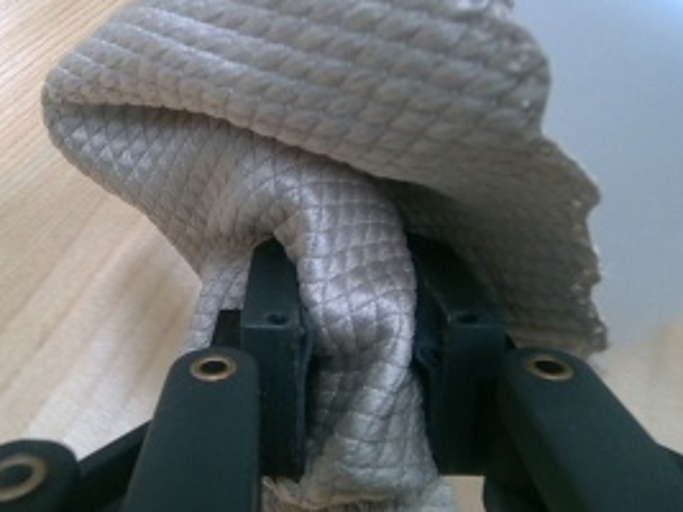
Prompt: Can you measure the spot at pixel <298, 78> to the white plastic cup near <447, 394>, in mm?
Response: I can't spot any white plastic cup.

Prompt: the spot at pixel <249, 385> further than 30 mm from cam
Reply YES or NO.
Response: YES

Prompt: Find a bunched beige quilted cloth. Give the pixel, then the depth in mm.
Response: <351, 249>, 86 mm

